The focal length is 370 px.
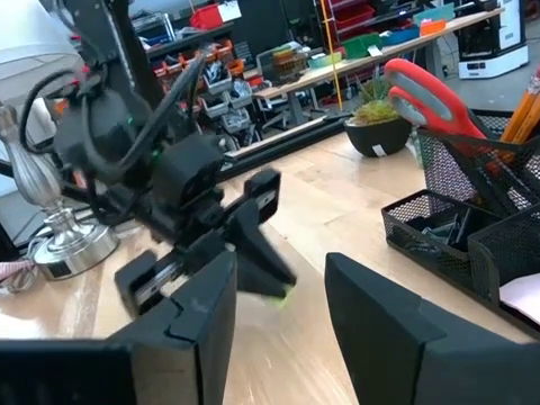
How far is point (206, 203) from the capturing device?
0.319 metres

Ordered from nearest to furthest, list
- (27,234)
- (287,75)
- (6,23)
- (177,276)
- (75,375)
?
(75,375) → (177,276) → (6,23) → (27,234) → (287,75)

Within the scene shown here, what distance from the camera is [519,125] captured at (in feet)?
0.988

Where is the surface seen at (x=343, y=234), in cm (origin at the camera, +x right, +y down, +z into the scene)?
(8.4, 3.7, 42.8)

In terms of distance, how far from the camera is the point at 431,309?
2.81 inches

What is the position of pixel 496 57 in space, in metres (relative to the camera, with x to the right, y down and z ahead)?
(2.282, -1.461, 3.838)

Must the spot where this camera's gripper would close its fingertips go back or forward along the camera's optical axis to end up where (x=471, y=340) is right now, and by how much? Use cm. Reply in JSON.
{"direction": "back", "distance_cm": 4.9}

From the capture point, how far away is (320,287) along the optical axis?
35.4cm

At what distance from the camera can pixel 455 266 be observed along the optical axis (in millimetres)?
311

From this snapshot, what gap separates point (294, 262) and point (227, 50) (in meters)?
2.034

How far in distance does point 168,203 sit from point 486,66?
4467 mm

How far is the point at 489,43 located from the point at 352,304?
15.357 feet

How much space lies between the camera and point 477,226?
0.330 meters

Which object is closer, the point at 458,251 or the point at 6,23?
the point at 458,251

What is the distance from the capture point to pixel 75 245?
53.7cm

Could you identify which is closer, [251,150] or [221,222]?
[221,222]

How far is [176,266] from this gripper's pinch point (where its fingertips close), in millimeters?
200

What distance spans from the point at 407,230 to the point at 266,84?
8.390 ft

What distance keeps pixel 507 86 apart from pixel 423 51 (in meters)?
0.843

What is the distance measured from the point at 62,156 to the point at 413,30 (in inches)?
128.93

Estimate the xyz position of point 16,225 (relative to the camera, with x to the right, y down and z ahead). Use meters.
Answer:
(-0.492, 0.045, 0.668)

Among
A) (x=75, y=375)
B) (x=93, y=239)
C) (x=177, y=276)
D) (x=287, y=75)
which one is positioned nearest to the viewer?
(x=75, y=375)

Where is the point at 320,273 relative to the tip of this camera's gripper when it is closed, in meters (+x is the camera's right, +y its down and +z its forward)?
(0.047, 0.053, 0.264)

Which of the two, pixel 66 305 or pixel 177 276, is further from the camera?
pixel 66 305

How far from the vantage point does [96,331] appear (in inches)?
15.14

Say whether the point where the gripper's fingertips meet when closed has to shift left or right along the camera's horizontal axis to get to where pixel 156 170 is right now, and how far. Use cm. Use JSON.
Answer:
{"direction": "left", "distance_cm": 9.6}

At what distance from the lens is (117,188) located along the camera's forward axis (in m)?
0.323
